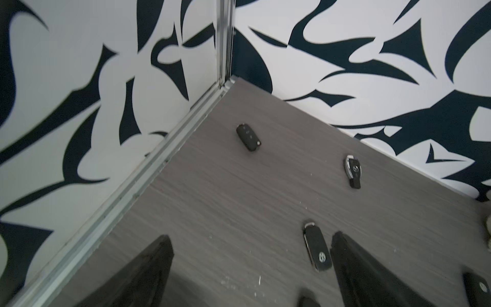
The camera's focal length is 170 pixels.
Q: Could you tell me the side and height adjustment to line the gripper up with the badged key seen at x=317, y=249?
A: right 4.7 inches, down 7.8 inches
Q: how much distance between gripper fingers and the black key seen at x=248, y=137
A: 11.9 inches
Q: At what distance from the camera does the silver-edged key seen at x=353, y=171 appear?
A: 15.8 inches
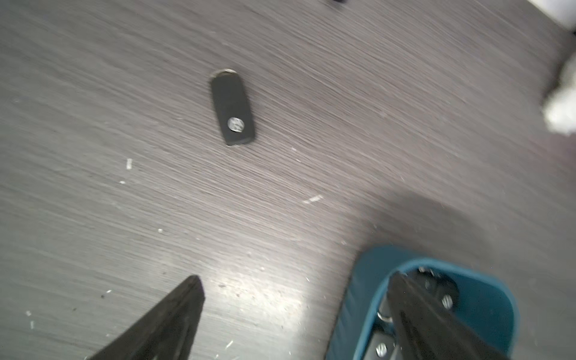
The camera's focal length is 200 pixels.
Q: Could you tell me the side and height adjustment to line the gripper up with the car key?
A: left 2.3 inches, up 2.1 inches
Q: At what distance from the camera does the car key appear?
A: 7.5 inches
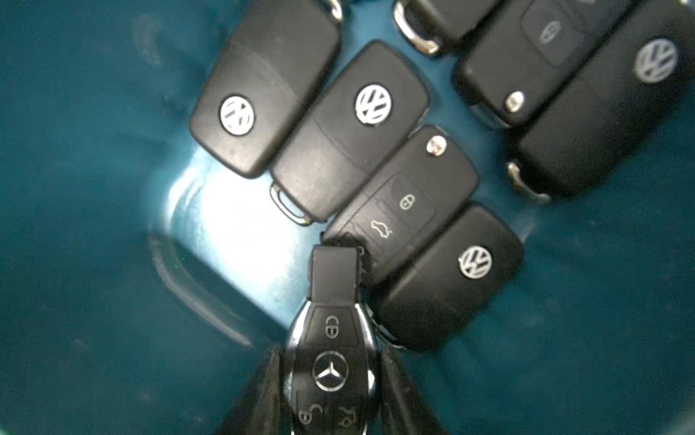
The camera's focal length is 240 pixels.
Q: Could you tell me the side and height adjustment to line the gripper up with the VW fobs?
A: right 0.1 inches, up 3.0 inches
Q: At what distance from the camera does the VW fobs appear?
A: 3.4 inches
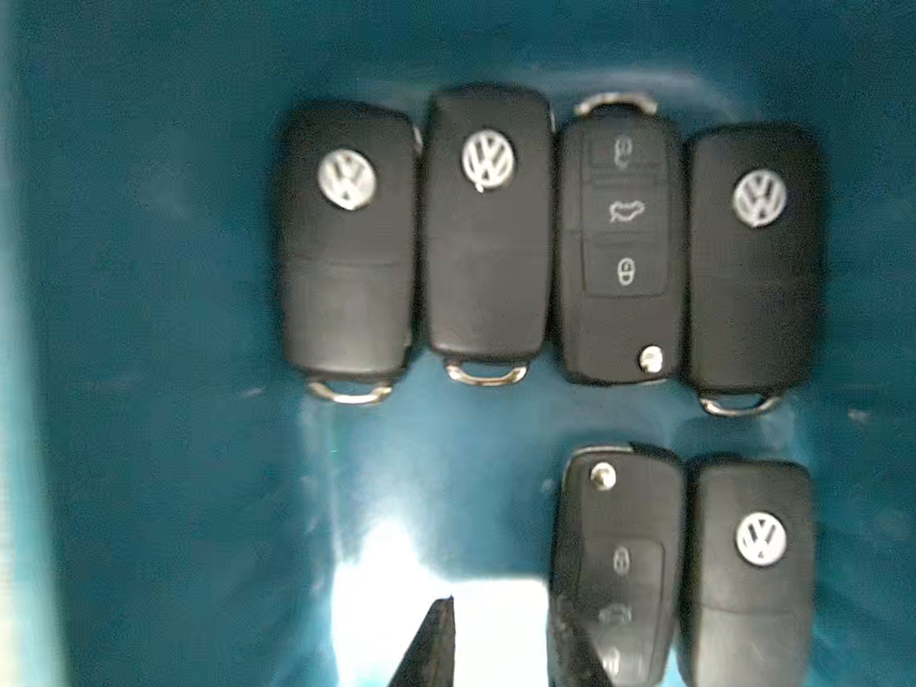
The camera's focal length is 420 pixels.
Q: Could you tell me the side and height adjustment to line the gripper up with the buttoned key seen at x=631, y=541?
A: right 1.0 inches, up 0.6 inches
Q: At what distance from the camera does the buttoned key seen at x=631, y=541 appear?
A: 3.8 inches
